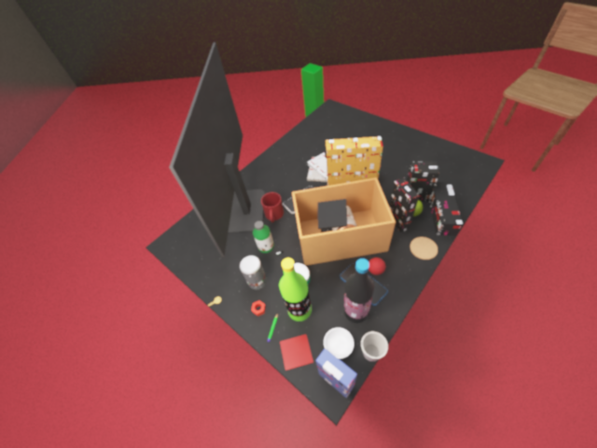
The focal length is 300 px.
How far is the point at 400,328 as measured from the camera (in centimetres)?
161.8

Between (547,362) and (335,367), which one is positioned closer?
(335,367)

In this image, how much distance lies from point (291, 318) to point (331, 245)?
10.47 inches

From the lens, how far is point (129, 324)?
1786mm

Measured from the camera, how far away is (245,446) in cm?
137.6

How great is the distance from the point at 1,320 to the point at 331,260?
217.4 centimetres

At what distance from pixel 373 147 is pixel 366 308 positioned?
1.674 ft

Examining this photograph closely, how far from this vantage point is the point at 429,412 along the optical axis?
1384mm

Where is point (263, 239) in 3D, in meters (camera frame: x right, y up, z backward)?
(-0.122, -0.053, -1.055)

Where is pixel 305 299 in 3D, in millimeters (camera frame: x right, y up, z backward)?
(20, -212, -856)

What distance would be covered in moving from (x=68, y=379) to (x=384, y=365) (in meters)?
1.676

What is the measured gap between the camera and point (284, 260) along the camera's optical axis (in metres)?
0.747

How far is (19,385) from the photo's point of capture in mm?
1638

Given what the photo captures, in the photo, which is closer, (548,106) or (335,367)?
(335,367)

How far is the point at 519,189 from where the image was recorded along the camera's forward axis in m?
2.092

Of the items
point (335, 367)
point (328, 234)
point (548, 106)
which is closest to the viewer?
point (335, 367)

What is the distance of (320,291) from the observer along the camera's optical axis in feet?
3.317

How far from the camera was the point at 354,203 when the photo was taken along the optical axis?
114.9 centimetres

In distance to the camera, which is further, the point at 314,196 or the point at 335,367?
the point at 314,196

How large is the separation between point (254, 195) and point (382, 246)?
1.882ft

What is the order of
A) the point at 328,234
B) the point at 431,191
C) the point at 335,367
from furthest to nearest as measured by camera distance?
1. the point at 431,191
2. the point at 328,234
3. the point at 335,367

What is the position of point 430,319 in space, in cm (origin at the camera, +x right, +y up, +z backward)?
(70.8, -51.3, -162.8)

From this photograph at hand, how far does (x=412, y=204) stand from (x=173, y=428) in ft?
4.882
